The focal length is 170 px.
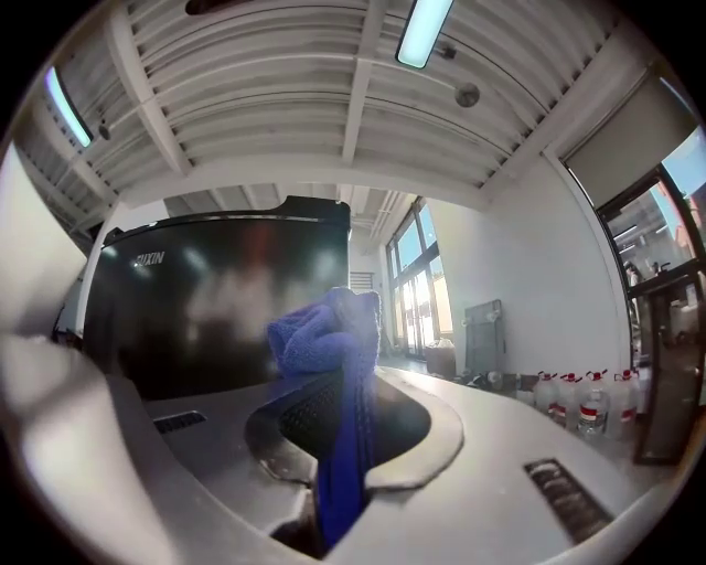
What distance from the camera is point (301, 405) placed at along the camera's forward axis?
0.066 metres

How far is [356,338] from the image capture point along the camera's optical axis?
0.315ft

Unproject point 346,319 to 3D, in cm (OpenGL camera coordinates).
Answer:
(-0.7, -2.1, -10.1)

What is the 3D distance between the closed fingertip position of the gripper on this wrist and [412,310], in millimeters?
5086

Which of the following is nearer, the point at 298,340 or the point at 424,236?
the point at 298,340

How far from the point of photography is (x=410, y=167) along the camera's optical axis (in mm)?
1681

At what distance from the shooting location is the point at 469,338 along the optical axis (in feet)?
7.427

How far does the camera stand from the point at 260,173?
136.5 cm

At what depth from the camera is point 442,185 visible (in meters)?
1.782

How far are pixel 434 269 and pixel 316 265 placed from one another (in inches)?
168.97

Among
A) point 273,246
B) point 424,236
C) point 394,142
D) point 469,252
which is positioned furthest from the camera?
point 424,236

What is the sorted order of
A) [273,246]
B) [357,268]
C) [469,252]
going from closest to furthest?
1. [273,246]
2. [469,252]
3. [357,268]

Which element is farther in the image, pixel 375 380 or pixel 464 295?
pixel 464 295

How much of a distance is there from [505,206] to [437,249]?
2.146 metres

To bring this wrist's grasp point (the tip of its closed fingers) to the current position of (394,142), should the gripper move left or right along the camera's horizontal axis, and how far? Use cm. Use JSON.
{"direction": "right", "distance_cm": 38.7}

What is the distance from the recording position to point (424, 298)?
14.203ft

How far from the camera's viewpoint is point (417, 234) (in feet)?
14.959

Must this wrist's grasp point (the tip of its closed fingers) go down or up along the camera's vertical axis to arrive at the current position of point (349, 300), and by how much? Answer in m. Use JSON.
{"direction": "up", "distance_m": 0.043}

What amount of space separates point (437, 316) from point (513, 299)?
7.305 ft

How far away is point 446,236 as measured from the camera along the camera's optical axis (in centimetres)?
282.0

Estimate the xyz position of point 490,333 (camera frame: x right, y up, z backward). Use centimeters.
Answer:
(181.4, -67.4, -188.7)

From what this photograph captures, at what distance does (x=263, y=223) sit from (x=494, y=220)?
8.683ft

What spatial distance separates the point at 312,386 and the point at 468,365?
118.94 inches

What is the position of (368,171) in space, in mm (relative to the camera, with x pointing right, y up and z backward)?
(115, 1198, -1562)

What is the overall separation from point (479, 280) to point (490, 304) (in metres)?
0.383

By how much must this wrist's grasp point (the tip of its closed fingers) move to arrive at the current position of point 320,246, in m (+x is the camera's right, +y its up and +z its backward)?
(-0.024, 0.085, -0.029)

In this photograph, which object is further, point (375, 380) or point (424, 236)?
point (424, 236)
